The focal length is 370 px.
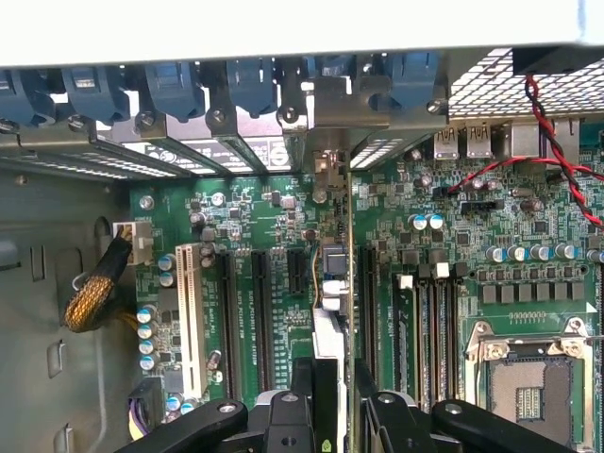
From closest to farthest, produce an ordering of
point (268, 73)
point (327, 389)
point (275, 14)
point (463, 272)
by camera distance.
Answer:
1. point (275, 14)
2. point (268, 73)
3. point (327, 389)
4. point (463, 272)

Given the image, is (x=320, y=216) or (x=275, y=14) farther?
(x=320, y=216)

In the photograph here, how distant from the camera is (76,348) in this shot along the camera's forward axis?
0.173 m

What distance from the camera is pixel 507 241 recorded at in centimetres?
21.7

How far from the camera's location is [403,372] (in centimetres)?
21.9

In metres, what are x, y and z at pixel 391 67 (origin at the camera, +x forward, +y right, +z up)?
(0.094, 0.023, 0.042)

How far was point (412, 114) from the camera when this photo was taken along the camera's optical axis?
0.105 m

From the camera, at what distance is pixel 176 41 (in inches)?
2.50

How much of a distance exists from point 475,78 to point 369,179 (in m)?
0.093

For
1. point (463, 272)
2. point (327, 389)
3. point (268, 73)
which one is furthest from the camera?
point (463, 272)

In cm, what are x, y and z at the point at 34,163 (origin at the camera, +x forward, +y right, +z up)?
(12.6, -9.2, 2.3)

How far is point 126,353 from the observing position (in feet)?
0.706

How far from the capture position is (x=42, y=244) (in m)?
0.153

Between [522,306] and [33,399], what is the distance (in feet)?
0.816

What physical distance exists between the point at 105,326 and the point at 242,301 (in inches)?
2.89

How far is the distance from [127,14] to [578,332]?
267mm

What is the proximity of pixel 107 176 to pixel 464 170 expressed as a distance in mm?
193

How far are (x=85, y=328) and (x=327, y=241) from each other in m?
0.128

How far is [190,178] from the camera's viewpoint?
0.703 ft

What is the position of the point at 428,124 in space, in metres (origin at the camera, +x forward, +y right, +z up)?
(0.106, 0.036, 0.031)

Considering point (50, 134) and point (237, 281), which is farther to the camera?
point (237, 281)

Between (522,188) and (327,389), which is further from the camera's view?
(522,188)

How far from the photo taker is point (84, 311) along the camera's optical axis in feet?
0.492
